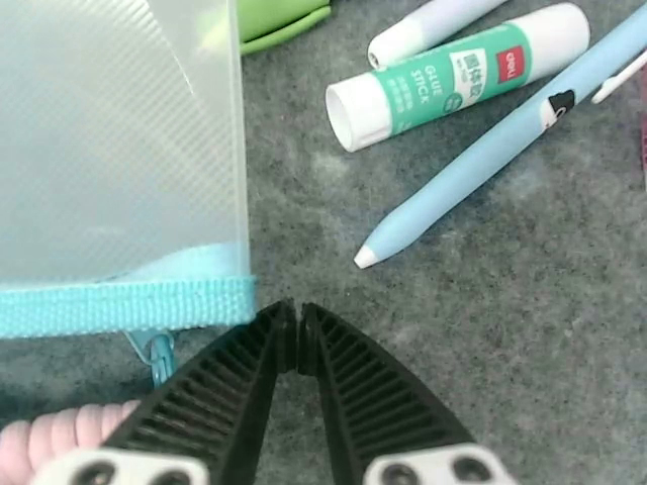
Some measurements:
(1) Length of the glue stick at 376,105, in cm? Leave out the unit.
Solution: 9.4
(2) What's the actual width across the glue stick at 376,105, in cm? Leave out the unit.
Solution: 2.0
(3) Could you estimate how far the glue stick at 376,105 is from the camera, in cm? Leave out the unit.
Solution: 13.9
